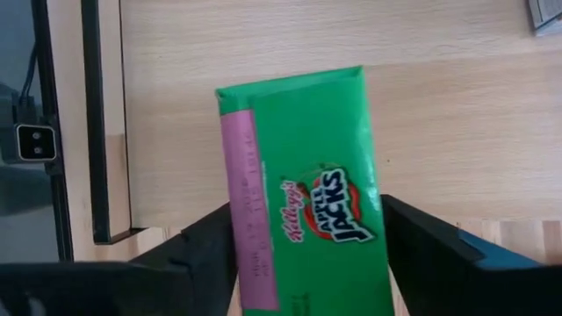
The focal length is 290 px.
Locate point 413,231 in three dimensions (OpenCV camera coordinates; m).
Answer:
(0.035, 0.020, 0.079)

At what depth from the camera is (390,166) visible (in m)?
0.191

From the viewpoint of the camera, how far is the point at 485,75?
0.601ft

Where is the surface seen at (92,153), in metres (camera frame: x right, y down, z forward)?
(-0.124, -0.003, 0.180)

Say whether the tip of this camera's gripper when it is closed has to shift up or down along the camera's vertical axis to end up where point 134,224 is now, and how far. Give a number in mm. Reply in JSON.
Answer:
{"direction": "down", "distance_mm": 31}

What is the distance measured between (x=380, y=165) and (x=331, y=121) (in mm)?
131

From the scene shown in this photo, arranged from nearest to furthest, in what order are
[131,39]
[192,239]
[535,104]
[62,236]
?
[192,239] < [535,104] < [131,39] < [62,236]

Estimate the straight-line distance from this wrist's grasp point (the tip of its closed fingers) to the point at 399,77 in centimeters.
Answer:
12.6

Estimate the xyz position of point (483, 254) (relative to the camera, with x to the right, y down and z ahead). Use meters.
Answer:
(0.043, 0.021, 0.061)

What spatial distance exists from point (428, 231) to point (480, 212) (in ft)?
0.477

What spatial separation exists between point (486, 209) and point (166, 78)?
240 millimetres

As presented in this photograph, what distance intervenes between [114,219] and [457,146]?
233 millimetres

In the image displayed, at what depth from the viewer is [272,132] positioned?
0.075 meters

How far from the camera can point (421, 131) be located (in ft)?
0.618

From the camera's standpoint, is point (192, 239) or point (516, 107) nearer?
point (192, 239)

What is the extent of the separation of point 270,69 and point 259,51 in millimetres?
15

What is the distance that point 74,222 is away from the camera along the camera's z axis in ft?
1.247

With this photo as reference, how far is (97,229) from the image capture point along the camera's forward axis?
180mm

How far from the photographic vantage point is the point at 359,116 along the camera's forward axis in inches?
2.85

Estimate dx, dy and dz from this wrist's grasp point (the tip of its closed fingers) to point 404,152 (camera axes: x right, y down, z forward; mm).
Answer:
(69, -23, 81)

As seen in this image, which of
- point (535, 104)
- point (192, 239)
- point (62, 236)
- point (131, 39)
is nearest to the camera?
point (192, 239)

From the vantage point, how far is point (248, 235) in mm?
77

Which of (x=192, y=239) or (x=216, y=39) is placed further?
(x=216, y=39)

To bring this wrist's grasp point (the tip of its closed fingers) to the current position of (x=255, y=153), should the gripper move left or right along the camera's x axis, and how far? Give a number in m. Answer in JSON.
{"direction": "left", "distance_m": 0.019}

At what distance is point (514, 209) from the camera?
0.599 ft

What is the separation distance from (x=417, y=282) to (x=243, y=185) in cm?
5.4

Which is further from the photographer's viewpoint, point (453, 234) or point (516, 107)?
point (516, 107)
